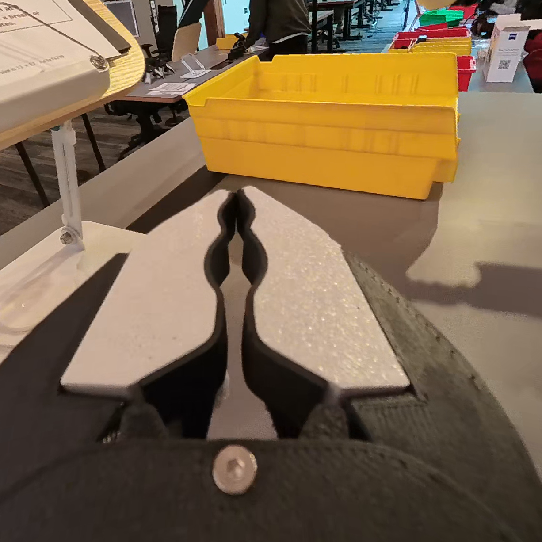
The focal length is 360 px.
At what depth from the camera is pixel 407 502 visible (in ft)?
0.173

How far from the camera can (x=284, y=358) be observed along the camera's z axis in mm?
71

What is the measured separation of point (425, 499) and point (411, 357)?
0.026 m

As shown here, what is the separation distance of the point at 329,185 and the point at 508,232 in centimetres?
17.2

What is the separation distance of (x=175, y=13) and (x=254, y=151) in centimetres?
402.3

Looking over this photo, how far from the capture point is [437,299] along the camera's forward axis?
0.288 m

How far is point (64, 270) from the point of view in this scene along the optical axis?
321mm

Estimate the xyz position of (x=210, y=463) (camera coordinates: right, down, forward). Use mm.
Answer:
(-9, 26, 53)

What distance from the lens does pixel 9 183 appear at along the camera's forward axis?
2911 millimetres

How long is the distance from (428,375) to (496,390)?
202mm

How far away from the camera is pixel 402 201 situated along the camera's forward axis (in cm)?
38.6

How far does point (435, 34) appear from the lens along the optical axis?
7.303 feet

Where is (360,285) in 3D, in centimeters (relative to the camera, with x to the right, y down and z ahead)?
(2.1, 0.2, 8.8)

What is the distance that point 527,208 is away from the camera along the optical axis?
14.36 inches

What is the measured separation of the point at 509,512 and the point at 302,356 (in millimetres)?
34

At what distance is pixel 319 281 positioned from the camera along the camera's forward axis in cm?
8.8

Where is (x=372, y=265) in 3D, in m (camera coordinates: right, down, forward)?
(0.086, -0.008, 0.319)
